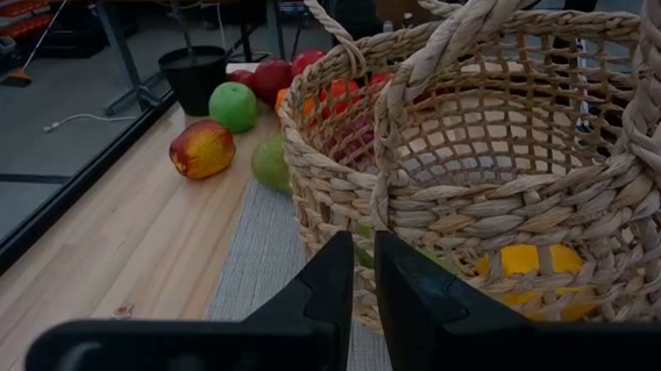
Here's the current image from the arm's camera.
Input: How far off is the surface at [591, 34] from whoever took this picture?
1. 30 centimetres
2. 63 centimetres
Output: 1
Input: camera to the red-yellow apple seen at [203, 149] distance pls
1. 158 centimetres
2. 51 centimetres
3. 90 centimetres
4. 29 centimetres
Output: 2
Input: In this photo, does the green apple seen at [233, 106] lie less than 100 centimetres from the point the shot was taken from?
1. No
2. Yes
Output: 2
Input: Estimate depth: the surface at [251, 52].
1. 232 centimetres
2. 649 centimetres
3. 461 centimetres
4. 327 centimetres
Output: 4
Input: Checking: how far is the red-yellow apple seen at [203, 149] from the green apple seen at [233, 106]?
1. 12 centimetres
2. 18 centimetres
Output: 1
